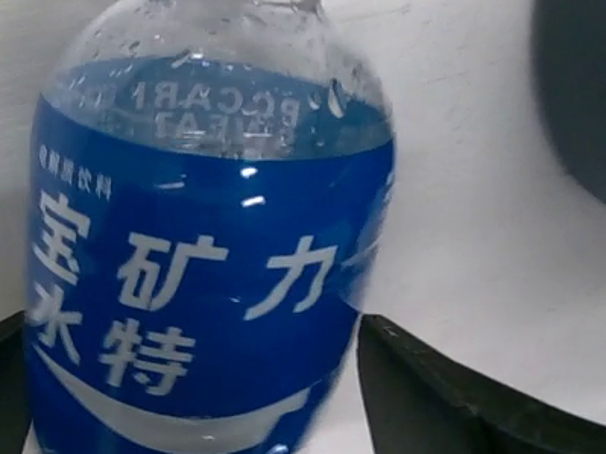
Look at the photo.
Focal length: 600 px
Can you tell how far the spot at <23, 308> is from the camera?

Around 140 millimetres

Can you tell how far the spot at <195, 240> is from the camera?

Around 84 millimetres

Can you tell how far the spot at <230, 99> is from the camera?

Around 88 millimetres

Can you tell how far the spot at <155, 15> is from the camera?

Around 99 millimetres

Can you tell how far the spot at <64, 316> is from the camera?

Around 92 millimetres

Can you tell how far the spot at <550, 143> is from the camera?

Around 177 millimetres

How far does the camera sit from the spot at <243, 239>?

Around 86 millimetres

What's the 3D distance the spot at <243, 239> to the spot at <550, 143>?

Around 122 millimetres

